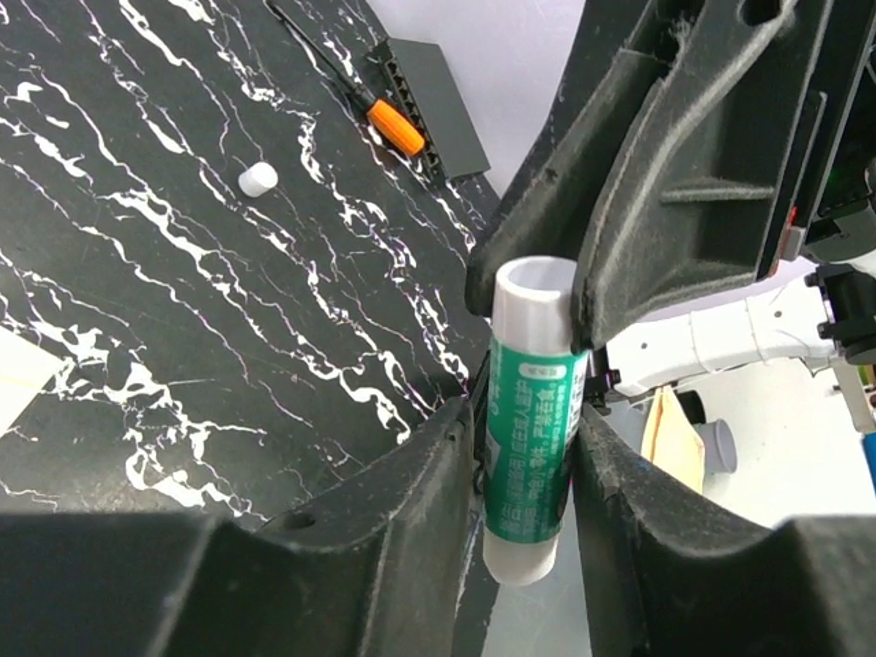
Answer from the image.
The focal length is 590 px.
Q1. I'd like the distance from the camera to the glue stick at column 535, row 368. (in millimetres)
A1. The z-distance from the camera to the glue stick at column 535, row 368 is 113 mm.

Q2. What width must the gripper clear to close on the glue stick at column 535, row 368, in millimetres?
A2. The glue stick at column 535, row 368 has a width of 19 mm.

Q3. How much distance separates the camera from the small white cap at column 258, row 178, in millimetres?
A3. The small white cap at column 258, row 178 has a depth from the camera of 442 mm.

